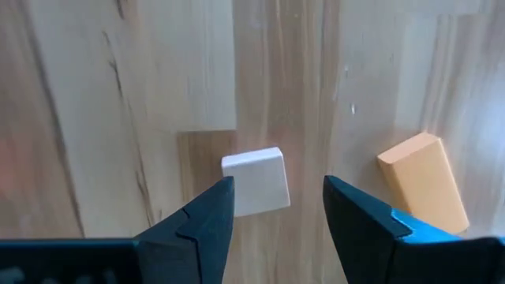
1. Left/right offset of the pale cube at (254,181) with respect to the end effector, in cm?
1.2cm to the left
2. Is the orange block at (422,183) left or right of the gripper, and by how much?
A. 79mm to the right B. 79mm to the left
A. 79mm to the right
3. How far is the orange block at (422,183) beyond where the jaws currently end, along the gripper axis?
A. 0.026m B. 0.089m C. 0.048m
A. 0.026m
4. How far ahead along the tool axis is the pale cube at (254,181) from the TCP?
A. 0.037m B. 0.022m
B. 0.022m
